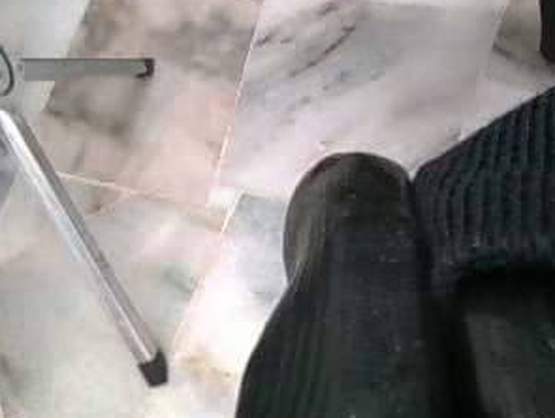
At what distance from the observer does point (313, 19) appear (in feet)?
3.23

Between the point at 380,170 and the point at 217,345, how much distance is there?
77.8 cm

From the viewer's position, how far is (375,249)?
0.215ft

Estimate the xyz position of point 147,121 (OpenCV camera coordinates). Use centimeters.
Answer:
(-16.6, -11.6, 100.4)

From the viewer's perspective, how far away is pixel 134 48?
106.9cm

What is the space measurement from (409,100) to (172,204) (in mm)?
310

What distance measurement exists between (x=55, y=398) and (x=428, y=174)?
0.87 metres

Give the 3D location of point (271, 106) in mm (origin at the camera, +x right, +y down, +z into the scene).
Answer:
(-6, -129, 946)

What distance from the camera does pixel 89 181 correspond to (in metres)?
0.99

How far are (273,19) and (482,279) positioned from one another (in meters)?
0.98

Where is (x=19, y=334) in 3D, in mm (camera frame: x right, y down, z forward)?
(-297, 143, 937)

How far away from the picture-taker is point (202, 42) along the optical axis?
1.03 metres

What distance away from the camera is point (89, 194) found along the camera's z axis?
98.6cm

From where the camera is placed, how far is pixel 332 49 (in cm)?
95.2

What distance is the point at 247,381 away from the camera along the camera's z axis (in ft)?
0.22

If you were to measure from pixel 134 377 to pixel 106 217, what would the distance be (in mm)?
206

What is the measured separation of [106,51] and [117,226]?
0.28 m

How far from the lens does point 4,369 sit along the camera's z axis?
92.4 centimetres
